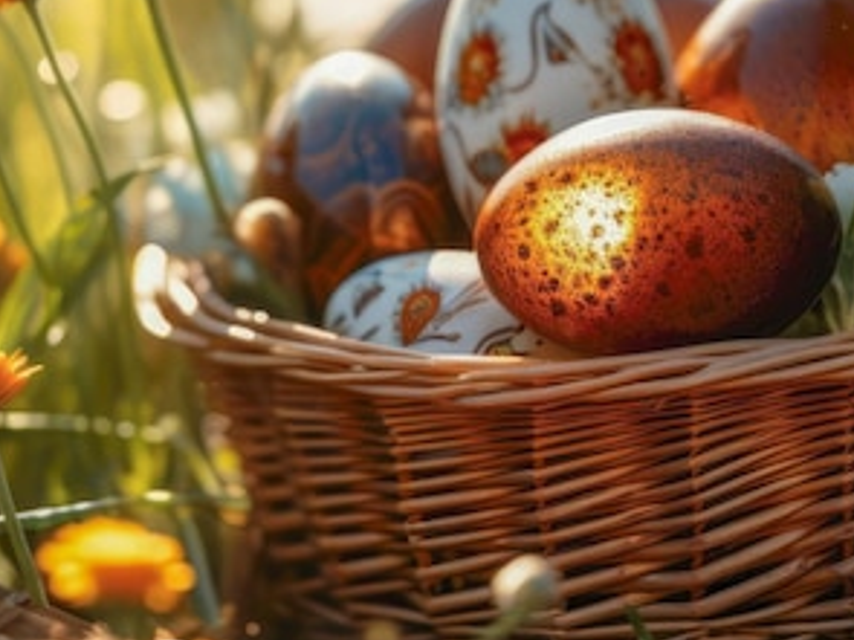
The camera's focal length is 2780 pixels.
1. The speckled orange egg seen at 658,233: how wide? I need it in metres.
roughly 0.037 metres
2. How long is the speckled orange egg seen at 658,233 at its longest point? I need it in metres.
roughly 0.057 metres
3. Find the real distance, not the image one, between the speckled orange egg seen at 658,233 and the white egg with floral pattern seen at 539,44. I need it in metres.
roughly 0.061 metres
